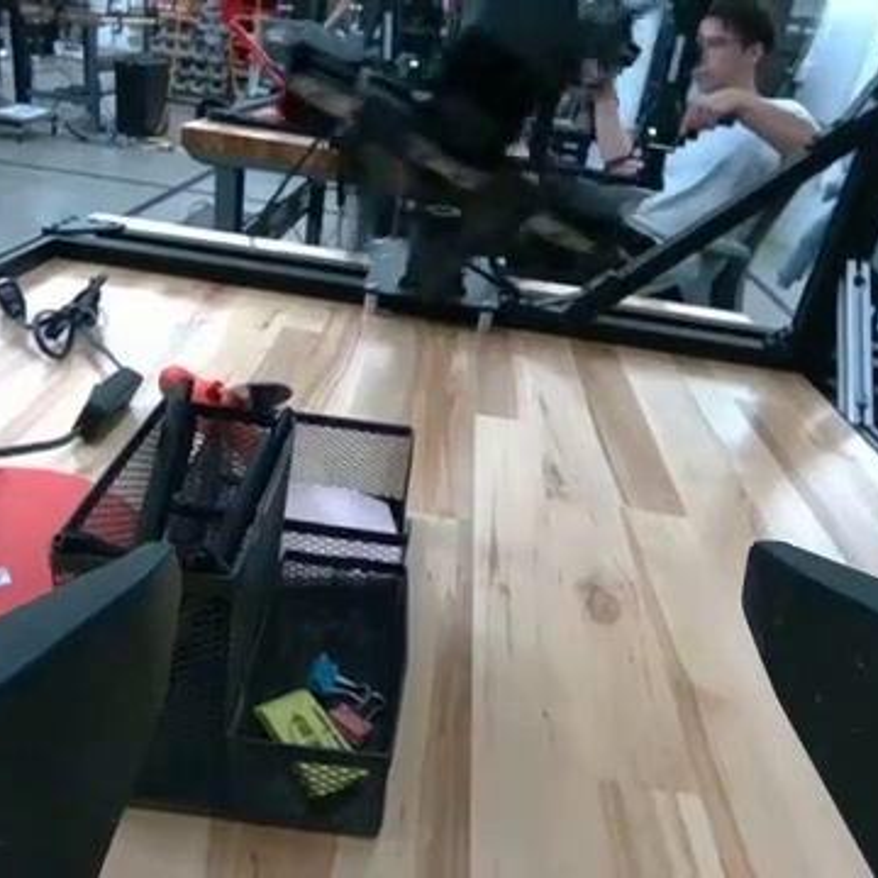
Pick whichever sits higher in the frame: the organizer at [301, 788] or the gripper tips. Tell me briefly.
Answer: The gripper tips are higher in the frame.
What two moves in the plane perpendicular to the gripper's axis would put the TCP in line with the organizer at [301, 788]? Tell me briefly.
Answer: Move 46 millimeters left and 142 millimeters down.
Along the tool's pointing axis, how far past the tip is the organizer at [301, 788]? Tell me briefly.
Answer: Something like 112 millimeters.
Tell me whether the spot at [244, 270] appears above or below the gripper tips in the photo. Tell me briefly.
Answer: The spot at [244, 270] appears above the gripper tips in the photo.
